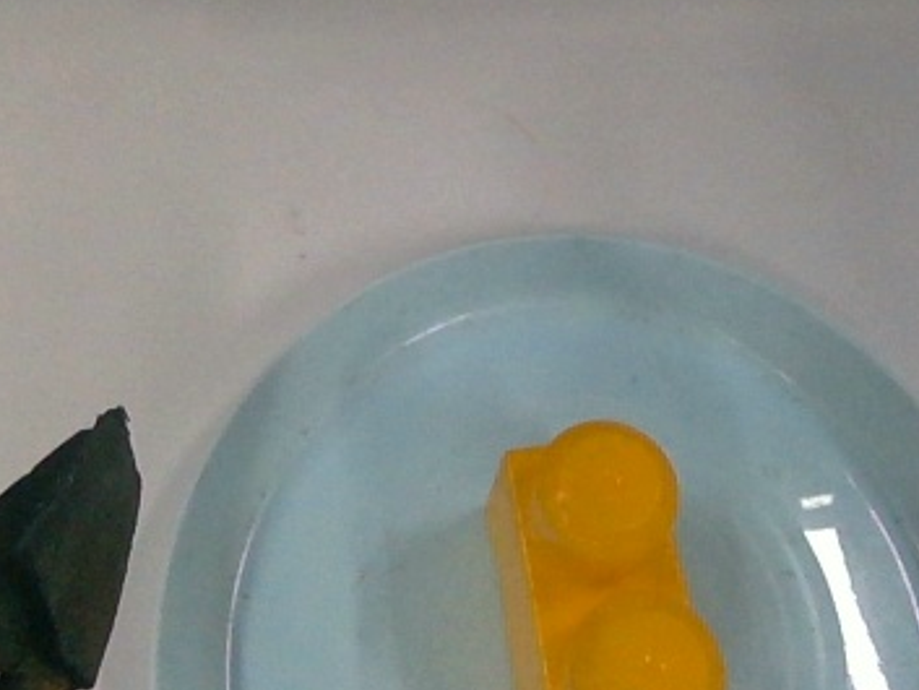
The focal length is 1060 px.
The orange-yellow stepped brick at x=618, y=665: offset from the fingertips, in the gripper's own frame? Right by 1.5 centimetres, down by 7.5 centimetres, forward by 3.6 centimetres
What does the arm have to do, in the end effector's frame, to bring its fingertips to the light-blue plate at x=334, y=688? Left by 3.6 centimetres, down by 11.8 centimetres, forward by 6.4 centimetres
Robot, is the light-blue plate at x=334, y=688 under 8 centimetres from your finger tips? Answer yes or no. No
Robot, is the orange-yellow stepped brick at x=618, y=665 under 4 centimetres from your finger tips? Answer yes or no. No
